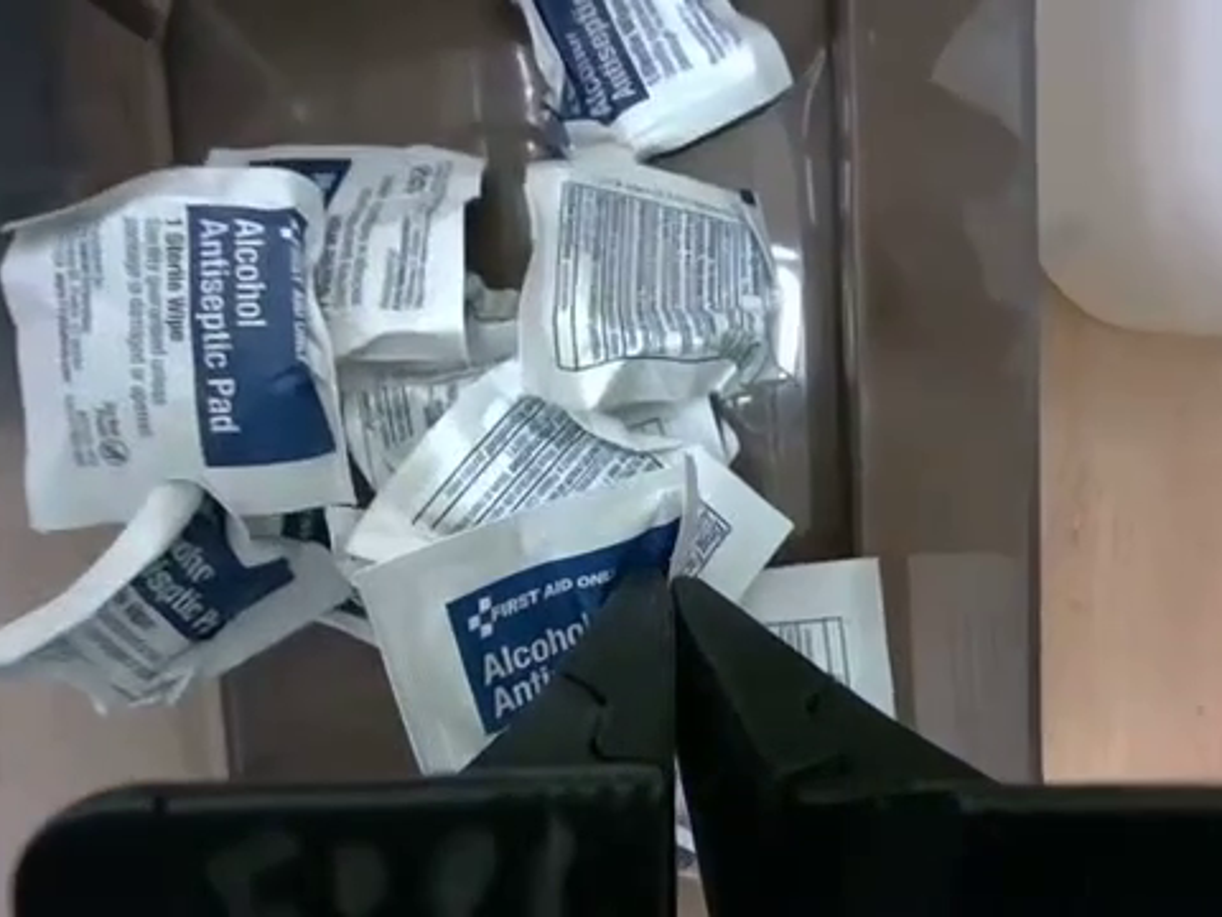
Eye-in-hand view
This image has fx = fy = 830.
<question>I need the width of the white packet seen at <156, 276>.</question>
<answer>4.1 cm</answer>
